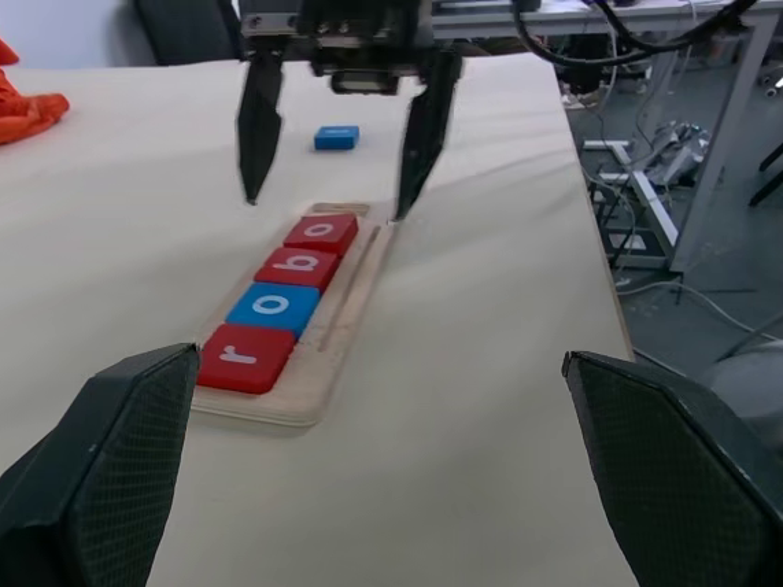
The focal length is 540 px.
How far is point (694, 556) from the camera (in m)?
0.07
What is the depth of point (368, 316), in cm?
21.7
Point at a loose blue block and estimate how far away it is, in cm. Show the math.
Position in the image: (338, 135)
Edges: (314, 139), (358, 139)
Apparent size = 358 − 314 = 44 px
True size ≈ 2.9 cm
Distance from the camera = focal length × true size / apparent size = 540 × 2.9 / 44 = 35.6 cm
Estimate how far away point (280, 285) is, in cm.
21.5
